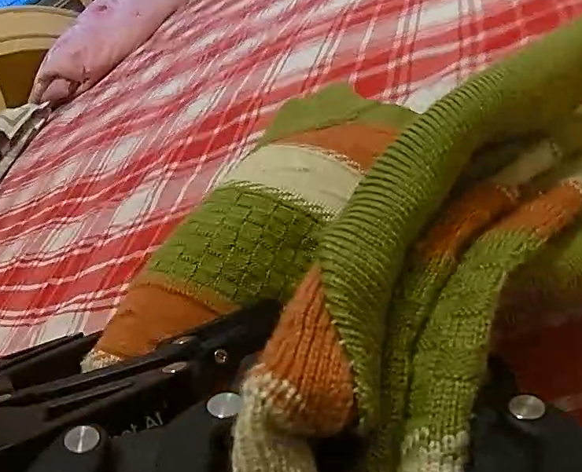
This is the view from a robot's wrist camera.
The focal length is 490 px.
depth from camera for the point at (376,452)
Answer in inches. Approx. 3.3 in.
Which one's further back, the point at (436,143) or the point at (5,15)? The point at (5,15).
How far apart, point to point, are the point at (100,34) and the point at (436,143) in inches? Approx. 62.5 in.
does the point at (123,219) exceed 30 in in distance from the camera
Reply YES or NO. NO.
Going by depth from the camera, is the point at (100,34) the nearer one relative to the point at (409,342)? Reply YES or NO. NO.
What's the distance from my viewpoint to the point at (31,188) in inches? Approx. 34.8 in.
